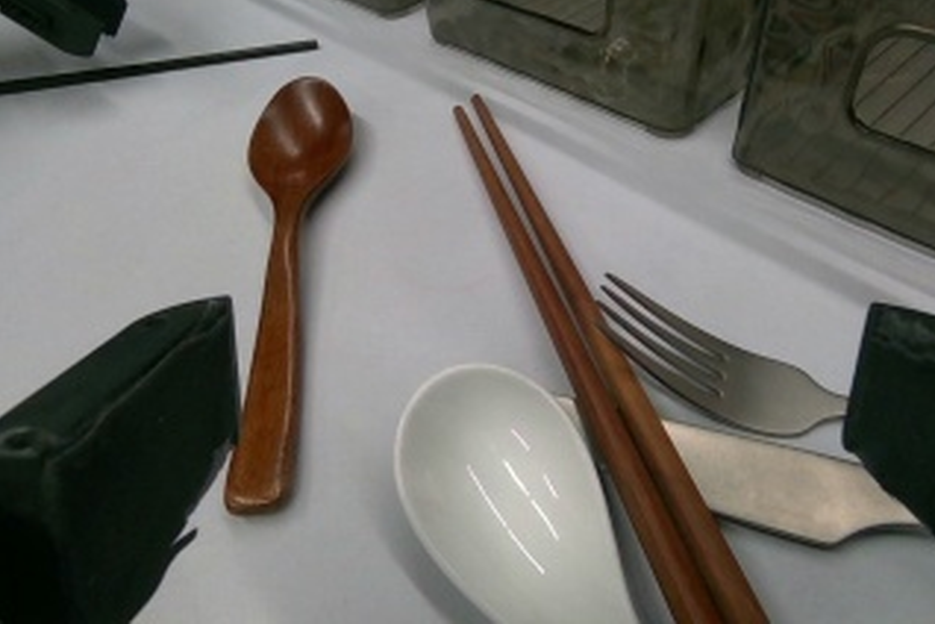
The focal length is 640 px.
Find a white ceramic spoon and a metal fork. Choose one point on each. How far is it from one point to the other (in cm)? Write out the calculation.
White ceramic spoon: pixel (501, 487), depth ≈ 13.9 cm
Metal fork: pixel (751, 390), depth ≈ 16.2 cm
Gap across the image ≈ 6.7 cm
Depth gap = 16.2 − 13.9 = 2.3 cm
Total distance = √(gap across the image² + depth gap²) = √(6.7² + 2.3²) = 7.1 cm
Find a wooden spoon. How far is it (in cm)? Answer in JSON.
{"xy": [301, 139], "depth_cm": 24.0}
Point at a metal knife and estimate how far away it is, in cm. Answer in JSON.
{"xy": [804, 495], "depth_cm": 14.0}
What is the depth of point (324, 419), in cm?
17.4
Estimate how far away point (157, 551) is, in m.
0.072
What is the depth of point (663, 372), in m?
0.168
